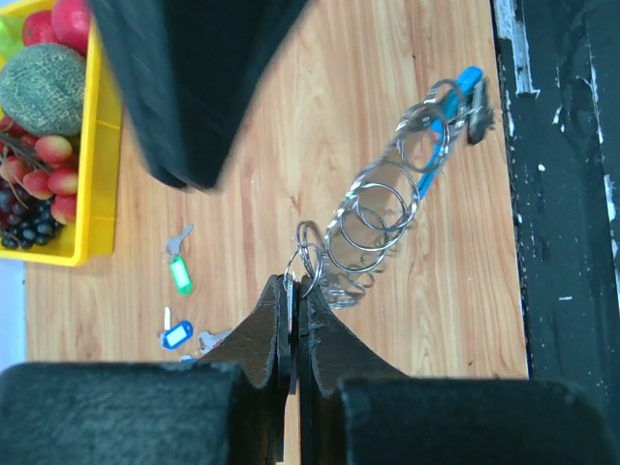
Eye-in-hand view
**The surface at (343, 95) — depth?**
approximately 427 millimetres

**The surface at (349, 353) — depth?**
approximately 82 millimetres

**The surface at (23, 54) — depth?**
approximately 488 millimetres

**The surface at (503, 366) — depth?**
approximately 350 millimetres

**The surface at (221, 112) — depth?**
approximately 84 millimetres

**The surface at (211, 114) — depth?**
approximately 82 millimetres

